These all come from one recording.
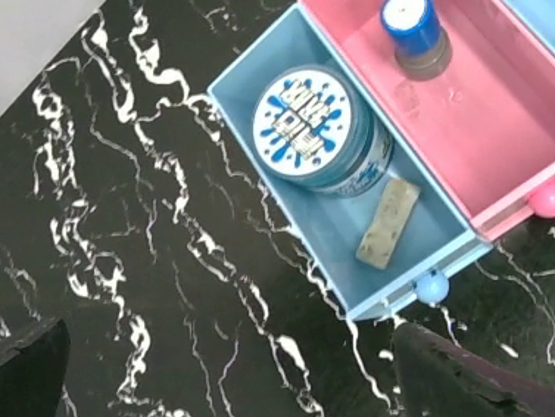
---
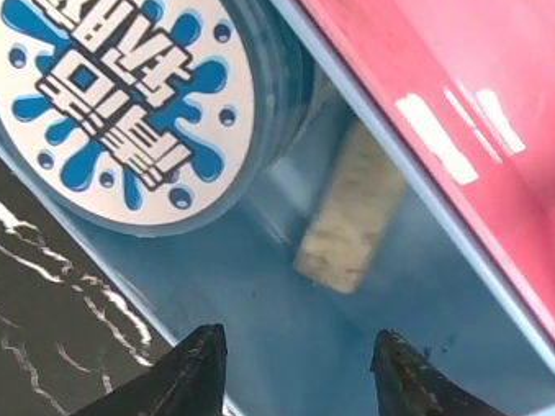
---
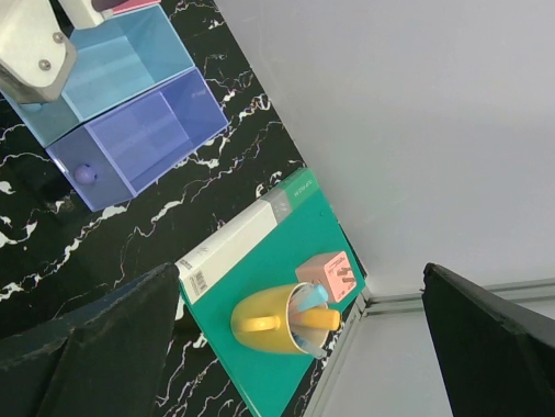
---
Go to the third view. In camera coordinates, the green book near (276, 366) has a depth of fifty-eight centimetres.
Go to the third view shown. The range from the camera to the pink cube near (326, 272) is sixty-one centimetres.
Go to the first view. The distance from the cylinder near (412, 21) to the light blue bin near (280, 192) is eleven centimetres.
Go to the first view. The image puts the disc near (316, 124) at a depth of thirty-two centimetres.
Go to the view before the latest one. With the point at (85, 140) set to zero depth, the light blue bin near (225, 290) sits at four centimetres.
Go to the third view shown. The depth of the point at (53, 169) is forty-two centimetres.
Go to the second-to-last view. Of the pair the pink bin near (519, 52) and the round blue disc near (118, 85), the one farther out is the pink bin.
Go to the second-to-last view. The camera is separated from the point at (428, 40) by eighteen centimetres.
